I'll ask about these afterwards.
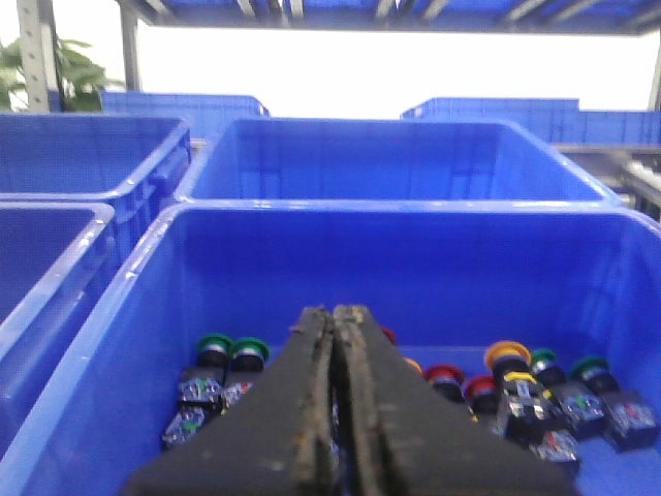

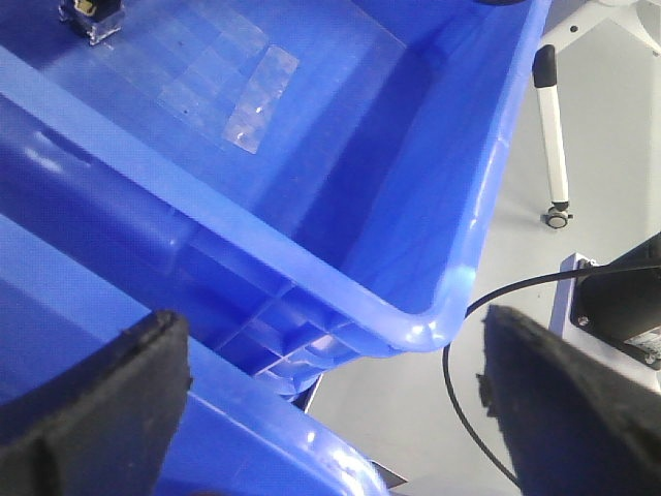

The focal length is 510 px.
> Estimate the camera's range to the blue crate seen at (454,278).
about 22.1 cm
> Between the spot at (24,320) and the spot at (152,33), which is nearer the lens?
the spot at (24,320)
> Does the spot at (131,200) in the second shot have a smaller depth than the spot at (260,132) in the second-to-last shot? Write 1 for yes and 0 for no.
1
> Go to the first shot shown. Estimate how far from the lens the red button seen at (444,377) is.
about 44.8 cm
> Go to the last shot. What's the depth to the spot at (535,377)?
about 9.1 cm
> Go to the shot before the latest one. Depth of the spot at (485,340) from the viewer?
about 51.8 cm
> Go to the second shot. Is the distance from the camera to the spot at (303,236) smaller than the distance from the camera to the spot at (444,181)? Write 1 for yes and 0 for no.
0
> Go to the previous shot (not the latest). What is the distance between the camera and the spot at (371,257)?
about 47.2 cm
